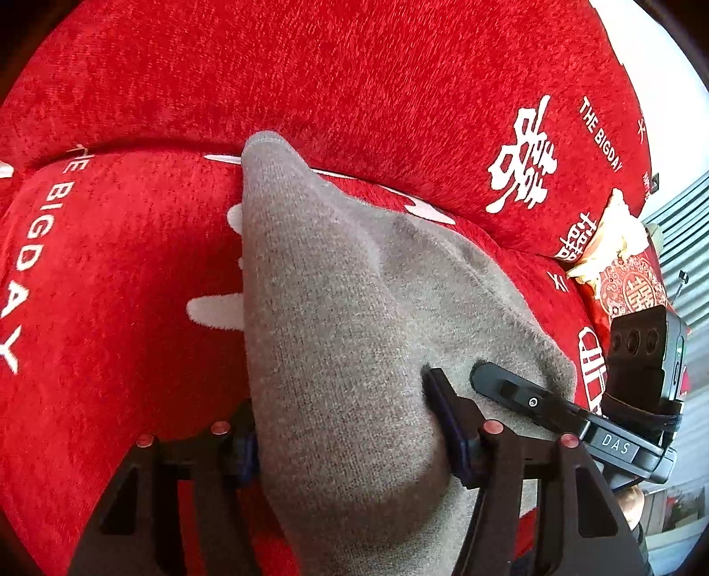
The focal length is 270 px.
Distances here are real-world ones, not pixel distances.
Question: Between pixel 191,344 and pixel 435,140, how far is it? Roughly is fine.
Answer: My estimate is 0.29 m.

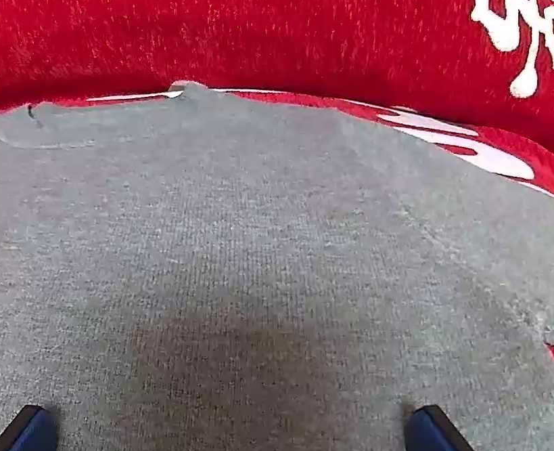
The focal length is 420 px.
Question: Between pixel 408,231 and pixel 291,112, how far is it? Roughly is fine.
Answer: My estimate is 0.13 m.

